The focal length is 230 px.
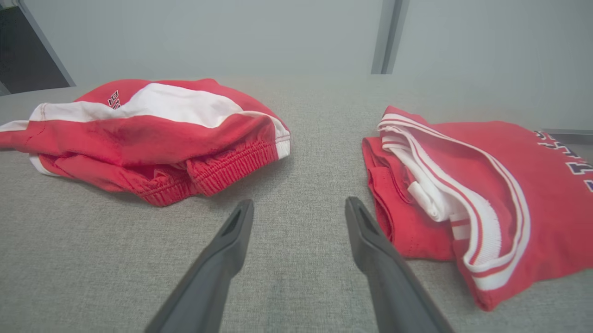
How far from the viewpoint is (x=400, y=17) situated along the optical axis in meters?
0.576

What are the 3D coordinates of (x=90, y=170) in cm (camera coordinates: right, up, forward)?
(-17.2, -0.4, 18.5)

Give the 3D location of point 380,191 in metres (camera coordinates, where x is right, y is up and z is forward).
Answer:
(0.066, -0.020, 0.177)

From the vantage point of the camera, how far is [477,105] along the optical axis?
0.296 metres

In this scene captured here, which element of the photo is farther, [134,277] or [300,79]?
[300,79]

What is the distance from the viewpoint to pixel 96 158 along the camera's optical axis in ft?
0.634

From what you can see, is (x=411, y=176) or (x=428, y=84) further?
(x=428, y=84)

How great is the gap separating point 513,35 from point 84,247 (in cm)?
92.9

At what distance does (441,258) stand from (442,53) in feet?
2.215

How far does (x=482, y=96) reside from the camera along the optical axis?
317mm

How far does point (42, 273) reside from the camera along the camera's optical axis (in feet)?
0.505

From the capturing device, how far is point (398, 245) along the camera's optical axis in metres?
0.143

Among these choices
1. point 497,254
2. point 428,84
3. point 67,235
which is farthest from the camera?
point 428,84

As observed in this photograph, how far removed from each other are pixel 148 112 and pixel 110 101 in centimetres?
11.4

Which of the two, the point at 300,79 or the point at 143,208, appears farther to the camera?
the point at 300,79

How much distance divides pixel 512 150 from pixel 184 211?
28.3 cm

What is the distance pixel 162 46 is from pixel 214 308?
76.7cm

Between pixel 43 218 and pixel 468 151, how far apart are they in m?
0.365

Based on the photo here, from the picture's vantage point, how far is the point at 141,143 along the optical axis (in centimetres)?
16.8

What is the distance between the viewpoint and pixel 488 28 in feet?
1.864

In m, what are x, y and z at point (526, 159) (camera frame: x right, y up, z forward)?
(0.195, 0.005, 0.186)

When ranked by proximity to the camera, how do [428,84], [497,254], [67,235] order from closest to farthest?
[497,254] → [67,235] → [428,84]

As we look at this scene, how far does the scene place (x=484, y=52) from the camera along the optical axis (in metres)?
0.605
